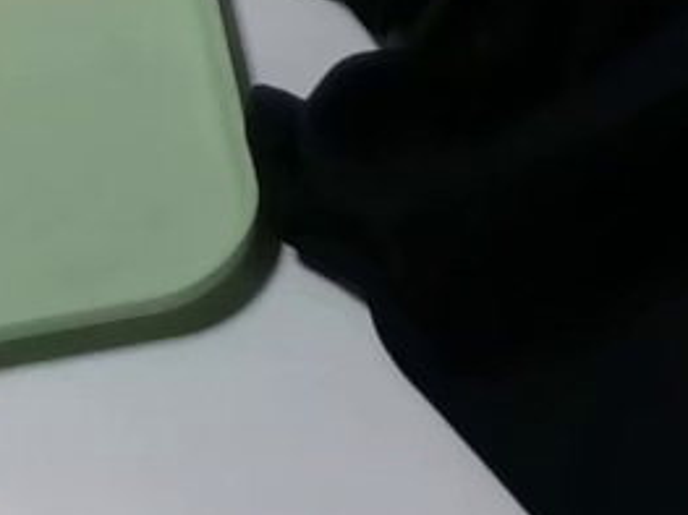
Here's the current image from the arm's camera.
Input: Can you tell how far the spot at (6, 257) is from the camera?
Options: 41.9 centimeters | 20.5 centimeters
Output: 41.9 centimeters
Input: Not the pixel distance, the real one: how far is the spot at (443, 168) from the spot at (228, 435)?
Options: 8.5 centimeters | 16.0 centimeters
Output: 8.5 centimeters
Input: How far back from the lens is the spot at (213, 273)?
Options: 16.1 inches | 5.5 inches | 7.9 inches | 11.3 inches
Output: 16.1 inches
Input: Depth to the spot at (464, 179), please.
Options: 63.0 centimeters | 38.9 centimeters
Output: 38.9 centimeters
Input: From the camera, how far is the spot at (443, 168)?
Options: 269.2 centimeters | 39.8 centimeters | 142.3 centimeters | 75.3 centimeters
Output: 39.8 centimeters
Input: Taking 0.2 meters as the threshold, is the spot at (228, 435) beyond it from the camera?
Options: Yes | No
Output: Yes
